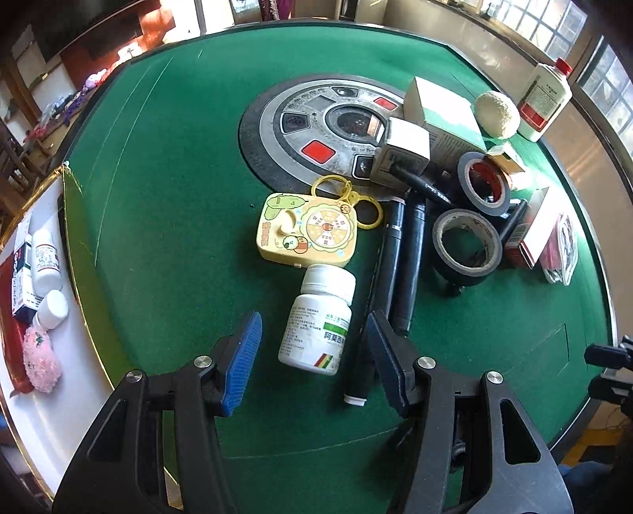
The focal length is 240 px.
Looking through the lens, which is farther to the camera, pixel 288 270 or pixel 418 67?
pixel 418 67

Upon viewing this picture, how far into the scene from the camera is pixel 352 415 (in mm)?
132

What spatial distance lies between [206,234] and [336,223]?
9.5 centimetres

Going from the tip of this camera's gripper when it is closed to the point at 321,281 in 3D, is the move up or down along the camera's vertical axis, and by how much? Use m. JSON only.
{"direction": "up", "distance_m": 0.023}

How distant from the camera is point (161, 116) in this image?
219 millimetres

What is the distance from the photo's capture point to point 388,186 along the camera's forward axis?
18.8 centimetres

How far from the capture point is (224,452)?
116 mm

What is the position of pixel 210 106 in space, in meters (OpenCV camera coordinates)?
(-0.119, -0.176, 0.223)

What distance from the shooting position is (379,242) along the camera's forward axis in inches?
6.86

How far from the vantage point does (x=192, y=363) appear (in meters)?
0.076

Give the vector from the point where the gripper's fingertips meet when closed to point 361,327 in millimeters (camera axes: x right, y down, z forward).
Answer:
(31, 10, 21)

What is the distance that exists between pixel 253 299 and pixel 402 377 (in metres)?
0.110

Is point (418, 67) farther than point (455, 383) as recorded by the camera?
Yes

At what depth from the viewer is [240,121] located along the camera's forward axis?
0.701 ft

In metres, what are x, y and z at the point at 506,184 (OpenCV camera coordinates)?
(0.175, -0.068, 0.162)

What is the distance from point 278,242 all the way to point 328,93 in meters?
0.205

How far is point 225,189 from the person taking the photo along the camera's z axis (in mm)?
183

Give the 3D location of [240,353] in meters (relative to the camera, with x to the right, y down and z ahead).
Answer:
(-0.028, 0.037, 0.087)

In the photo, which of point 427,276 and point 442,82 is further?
point 442,82

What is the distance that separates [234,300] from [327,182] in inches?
4.50

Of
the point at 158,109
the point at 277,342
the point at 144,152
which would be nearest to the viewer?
the point at 277,342

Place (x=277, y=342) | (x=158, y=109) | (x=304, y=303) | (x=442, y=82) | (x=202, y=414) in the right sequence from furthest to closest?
(x=442, y=82), (x=158, y=109), (x=277, y=342), (x=304, y=303), (x=202, y=414)

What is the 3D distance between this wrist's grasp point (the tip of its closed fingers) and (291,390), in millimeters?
49

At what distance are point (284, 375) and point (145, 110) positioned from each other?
35.5 cm

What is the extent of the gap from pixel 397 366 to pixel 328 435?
0.095 m

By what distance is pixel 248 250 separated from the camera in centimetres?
16.6

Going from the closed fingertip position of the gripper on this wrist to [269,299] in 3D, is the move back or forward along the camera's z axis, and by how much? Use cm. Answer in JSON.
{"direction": "forward", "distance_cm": 2.5}
